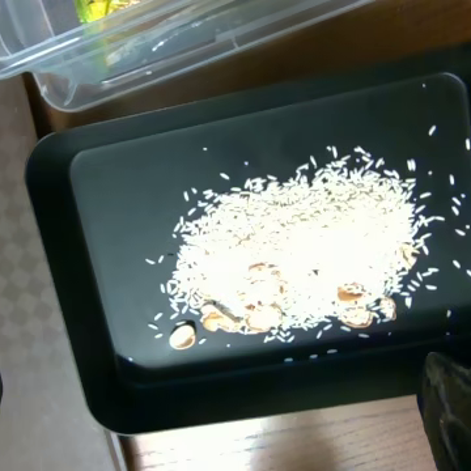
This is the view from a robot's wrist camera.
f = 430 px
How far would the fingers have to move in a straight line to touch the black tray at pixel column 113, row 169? 199 mm.
